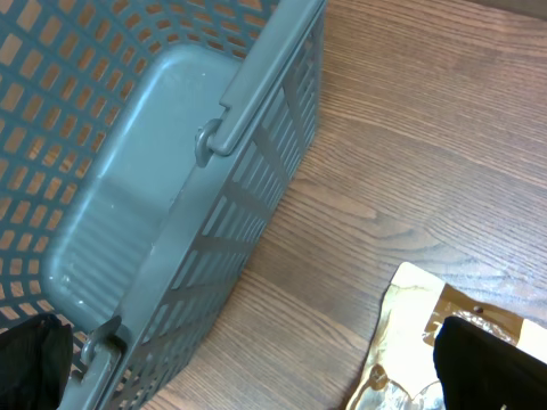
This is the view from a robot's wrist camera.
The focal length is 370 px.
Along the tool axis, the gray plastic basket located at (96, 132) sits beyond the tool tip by 36.5 centimeters.
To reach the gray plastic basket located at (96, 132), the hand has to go left.
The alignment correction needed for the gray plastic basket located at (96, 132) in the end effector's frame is 17.7 centimeters to the left and 4.3 centimeters down.
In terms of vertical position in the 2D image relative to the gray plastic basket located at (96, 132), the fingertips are further down.
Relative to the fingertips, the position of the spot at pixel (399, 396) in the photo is lower.
